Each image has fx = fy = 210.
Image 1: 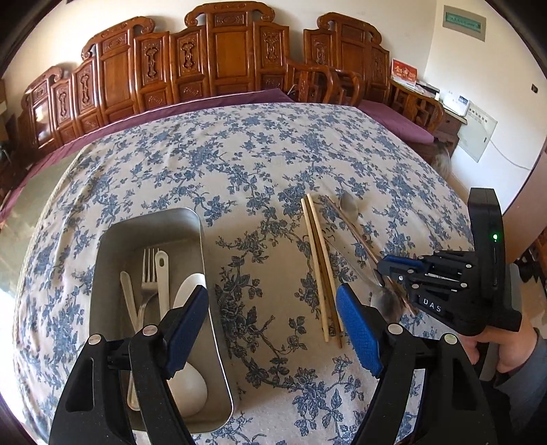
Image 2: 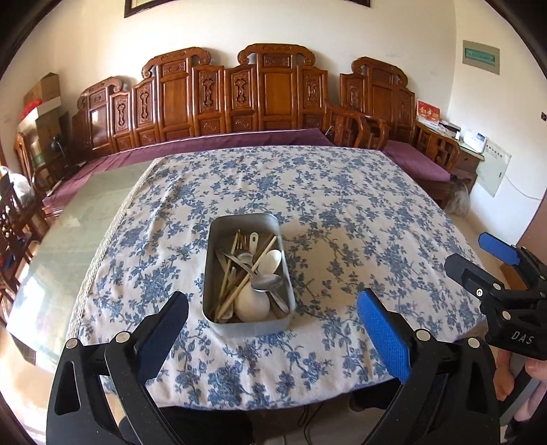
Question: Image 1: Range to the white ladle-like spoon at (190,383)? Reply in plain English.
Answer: Looks like 13.8 cm.

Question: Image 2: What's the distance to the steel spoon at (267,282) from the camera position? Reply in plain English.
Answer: Roughly 29.4 cm.

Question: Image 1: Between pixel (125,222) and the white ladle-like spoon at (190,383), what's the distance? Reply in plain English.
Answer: Best guess: 18.0 cm.

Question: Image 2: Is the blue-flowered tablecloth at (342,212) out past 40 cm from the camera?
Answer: yes

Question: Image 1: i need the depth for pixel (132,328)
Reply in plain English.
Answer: The camera is 17.1 cm from pixel (132,328).

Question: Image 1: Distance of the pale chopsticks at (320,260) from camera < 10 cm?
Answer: no

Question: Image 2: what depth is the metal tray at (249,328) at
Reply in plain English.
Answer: Maybe 25.0 cm.

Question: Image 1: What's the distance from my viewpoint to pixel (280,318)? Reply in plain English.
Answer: About 19.7 cm.

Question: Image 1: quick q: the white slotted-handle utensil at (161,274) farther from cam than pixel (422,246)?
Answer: no

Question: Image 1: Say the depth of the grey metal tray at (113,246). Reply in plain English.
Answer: Its depth is about 19.1 cm.

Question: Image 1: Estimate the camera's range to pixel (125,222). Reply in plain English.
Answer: Looks like 19.4 cm.

